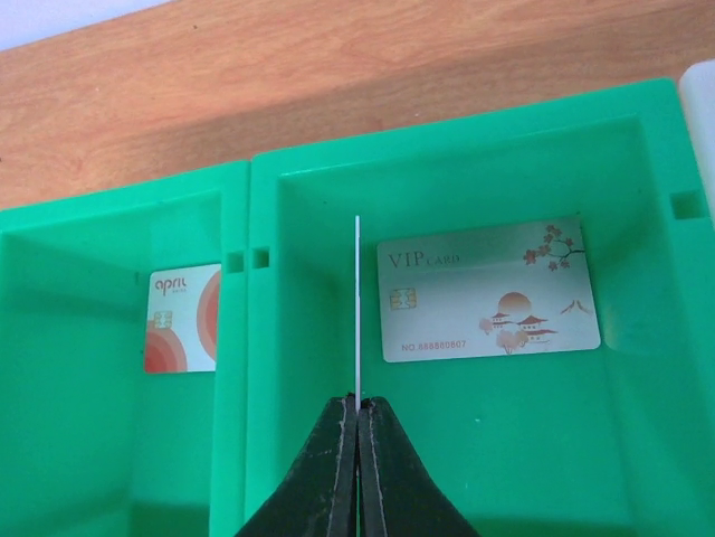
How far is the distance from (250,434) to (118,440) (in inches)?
5.06

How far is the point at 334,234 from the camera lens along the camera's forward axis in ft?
0.571

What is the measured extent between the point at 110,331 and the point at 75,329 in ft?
0.059

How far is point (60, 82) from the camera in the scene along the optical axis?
1.006ft

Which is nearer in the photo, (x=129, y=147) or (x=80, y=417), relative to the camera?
(x=80, y=417)

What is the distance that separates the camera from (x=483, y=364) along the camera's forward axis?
0.583 feet

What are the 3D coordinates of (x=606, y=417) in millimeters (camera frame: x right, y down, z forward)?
(93, 56, 161)

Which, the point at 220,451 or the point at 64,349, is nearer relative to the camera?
the point at 220,451

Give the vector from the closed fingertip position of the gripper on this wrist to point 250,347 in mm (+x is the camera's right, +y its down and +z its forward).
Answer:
(-30, -10, 30)

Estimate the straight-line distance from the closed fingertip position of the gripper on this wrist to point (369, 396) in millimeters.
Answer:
96

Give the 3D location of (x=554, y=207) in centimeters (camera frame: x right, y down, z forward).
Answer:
(7.7, -2.2, 16.9)

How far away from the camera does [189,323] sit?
0.223 metres

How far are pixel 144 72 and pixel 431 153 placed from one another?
240 millimetres

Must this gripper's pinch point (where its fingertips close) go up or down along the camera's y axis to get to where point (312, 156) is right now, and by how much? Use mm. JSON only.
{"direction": "up", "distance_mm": 67}

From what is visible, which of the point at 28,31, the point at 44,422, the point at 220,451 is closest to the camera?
the point at 220,451

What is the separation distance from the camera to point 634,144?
11.5 centimetres

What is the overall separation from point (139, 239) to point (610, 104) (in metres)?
0.176

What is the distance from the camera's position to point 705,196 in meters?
0.101

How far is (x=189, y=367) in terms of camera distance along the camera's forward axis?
21.8 cm

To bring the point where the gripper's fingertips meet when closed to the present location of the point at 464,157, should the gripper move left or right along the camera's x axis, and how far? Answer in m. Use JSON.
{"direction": "right", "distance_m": 0.031}

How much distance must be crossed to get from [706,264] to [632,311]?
1.48 inches

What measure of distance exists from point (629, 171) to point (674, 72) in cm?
10.2

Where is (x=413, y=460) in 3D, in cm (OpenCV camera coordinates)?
(0.9, 2.9, 6.6)

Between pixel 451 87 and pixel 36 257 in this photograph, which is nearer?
pixel 36 257

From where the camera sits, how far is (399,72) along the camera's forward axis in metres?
0.223

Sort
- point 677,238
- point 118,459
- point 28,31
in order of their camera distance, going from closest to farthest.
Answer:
point 677,238 → point 118,459 → point 28,31

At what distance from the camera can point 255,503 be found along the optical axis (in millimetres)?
114
